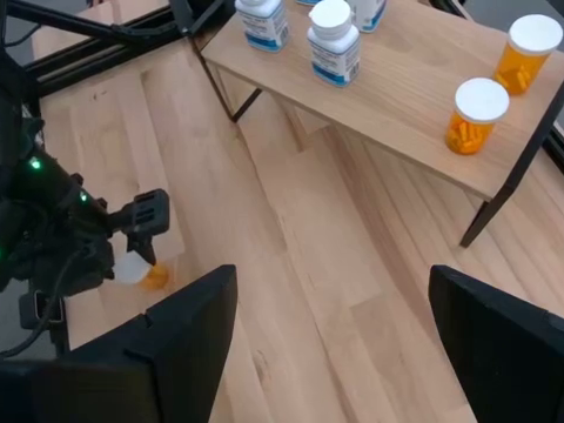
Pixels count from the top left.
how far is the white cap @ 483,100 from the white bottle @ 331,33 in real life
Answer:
15.6 cm.
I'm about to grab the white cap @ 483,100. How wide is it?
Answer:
4.5 cm.
